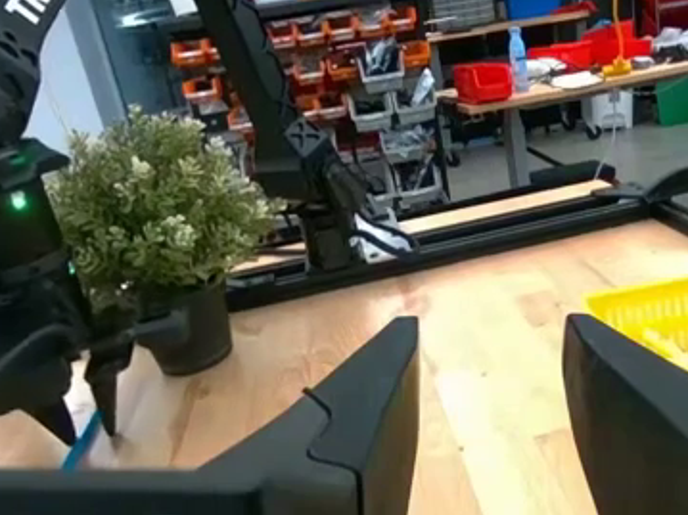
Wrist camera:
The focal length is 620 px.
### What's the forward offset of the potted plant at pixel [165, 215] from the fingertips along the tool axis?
34.2 cm along the approach axis.

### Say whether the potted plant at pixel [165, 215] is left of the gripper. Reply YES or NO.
YES.

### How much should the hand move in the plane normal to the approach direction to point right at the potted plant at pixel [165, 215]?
Go 21.1 cm left and 9.4 cm down.

